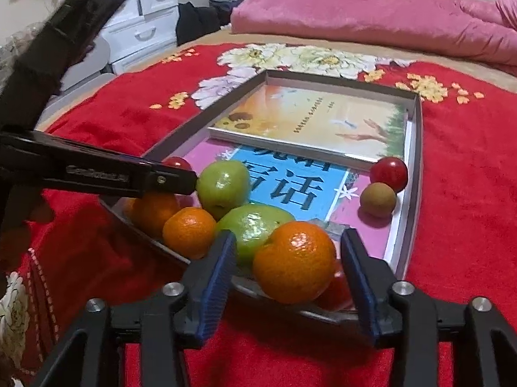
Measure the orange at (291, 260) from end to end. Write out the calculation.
Real span ≈ 3.5 cm
Endpoints: (267, 240), (326, 288)
Span in the image = √((326 − 267)² + (288 − 240)²) = 76 px
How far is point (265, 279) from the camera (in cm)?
11.8
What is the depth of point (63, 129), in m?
0.343
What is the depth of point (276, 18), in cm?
73.1
